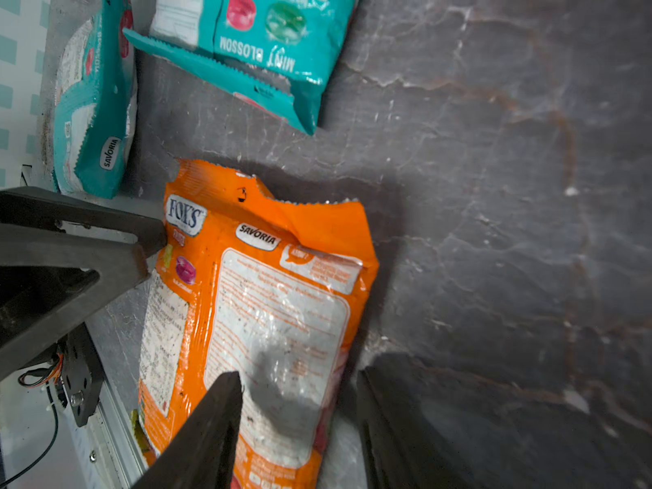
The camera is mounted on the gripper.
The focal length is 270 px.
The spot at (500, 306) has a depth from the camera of 8.3 centimeters.
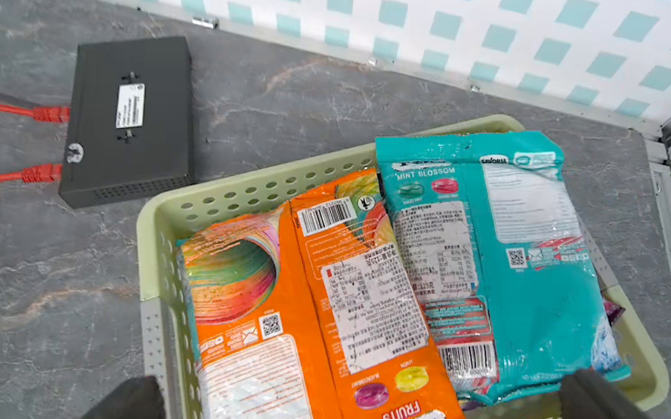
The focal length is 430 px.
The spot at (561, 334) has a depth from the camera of 25.6 centimeters.
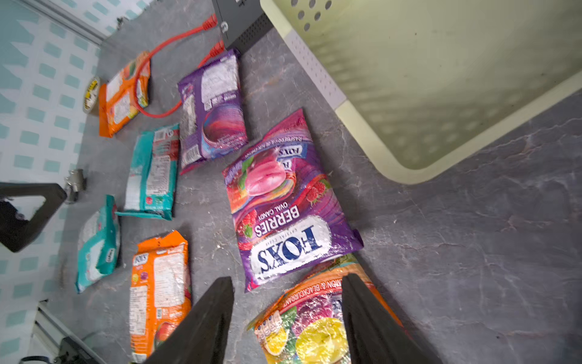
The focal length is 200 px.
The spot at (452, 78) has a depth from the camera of 17.7 centimeters.
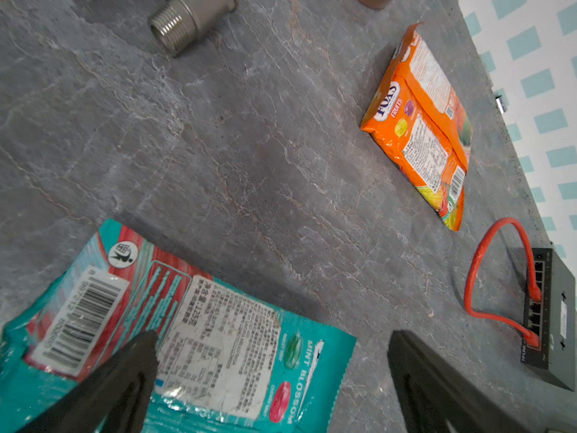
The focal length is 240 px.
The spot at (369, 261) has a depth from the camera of 21.7 centimeters.
